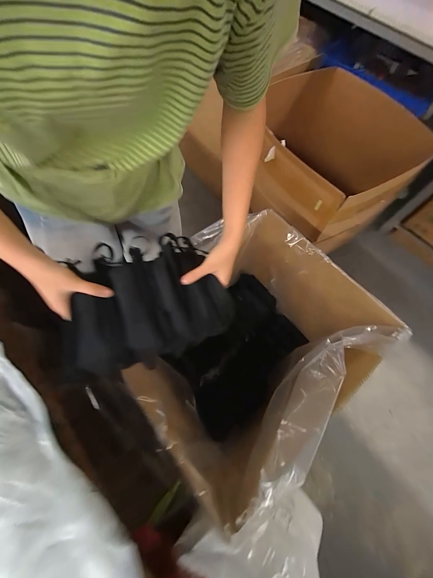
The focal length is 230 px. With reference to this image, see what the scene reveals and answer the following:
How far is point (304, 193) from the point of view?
2.749 feet

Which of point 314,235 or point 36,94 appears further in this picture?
point 314,235

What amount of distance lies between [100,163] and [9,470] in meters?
0.411

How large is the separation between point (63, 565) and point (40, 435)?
0.133 metres

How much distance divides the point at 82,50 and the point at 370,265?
1598 millimetres

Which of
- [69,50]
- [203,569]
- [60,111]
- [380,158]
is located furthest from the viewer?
[380,158]

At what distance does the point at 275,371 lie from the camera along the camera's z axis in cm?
97.4

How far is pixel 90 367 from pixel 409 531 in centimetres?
142.1

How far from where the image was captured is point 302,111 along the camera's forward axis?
3.675 feet

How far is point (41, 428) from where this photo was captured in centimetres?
30.3

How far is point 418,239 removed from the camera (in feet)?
4.171

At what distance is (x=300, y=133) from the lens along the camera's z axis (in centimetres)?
115.4

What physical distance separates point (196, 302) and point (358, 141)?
46.62 inches

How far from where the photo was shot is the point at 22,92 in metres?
0.205

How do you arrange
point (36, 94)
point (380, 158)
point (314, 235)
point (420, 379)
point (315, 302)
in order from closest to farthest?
1. point (36, 94)
2. point (315, 302)
3. point (314, 235)
4. point (380, 158)
5. point (420, 379)

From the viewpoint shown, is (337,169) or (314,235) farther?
(337,169)

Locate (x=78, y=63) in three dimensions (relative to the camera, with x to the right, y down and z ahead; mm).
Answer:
(-118, -192, 198)

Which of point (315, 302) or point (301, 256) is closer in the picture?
point (301, 256)

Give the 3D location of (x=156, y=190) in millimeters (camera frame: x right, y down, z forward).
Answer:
(-126, -205, 484)

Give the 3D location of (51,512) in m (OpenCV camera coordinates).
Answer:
(-0.184, 0.248, 0.259)

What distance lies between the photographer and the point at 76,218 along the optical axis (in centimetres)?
49.3

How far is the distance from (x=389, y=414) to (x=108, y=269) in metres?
1.392

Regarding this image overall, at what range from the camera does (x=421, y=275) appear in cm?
128.8
